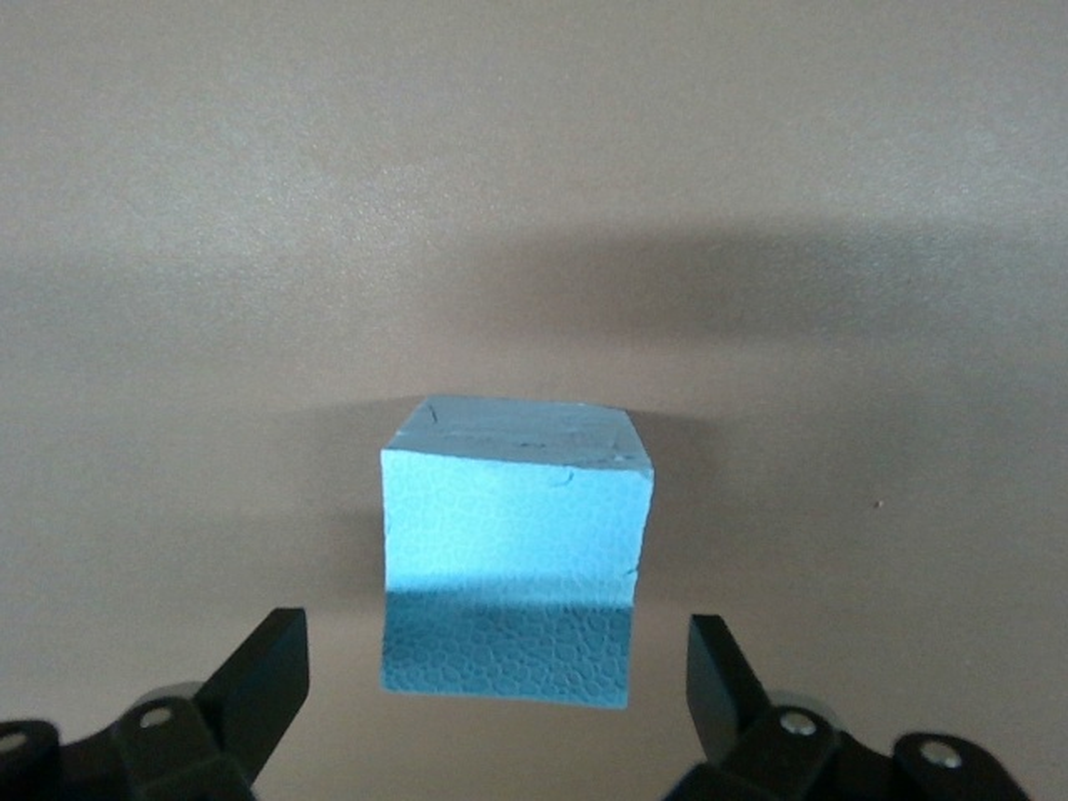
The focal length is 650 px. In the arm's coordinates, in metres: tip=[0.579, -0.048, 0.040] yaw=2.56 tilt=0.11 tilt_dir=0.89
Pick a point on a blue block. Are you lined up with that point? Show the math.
Blue block: at (518, 499)
Where the gripper would land: (498, 652)
Gap right in the image: about 0.006 m
Gap up in the image: about 0.048 m
Image right, in the arm's axes = (cos(yaw), sin(yaw)) = (cos(2.56), sin(2.56)) = (-0.836, 0.549)
Image up, in the arm's axes = (-sin(yaw), cos(yaw)) = (-0.549, -0.836)
Move = gap right * image right + gap up * image up = 0.006 * (-0.836, 0.549) + 0.048 * (-0.549, -0.836) = (-0.031, -0.037) m
Goal = tip + move = (0.579, -0.048) + (-0.031, -0.037) = (0.548, -0.085) m
Length of the move = sqrt((-0.031)^2 + (-0.037)^2) = 0.048 m
Lined up (within 0.02 m)? 0.048 >= 0.02, so no
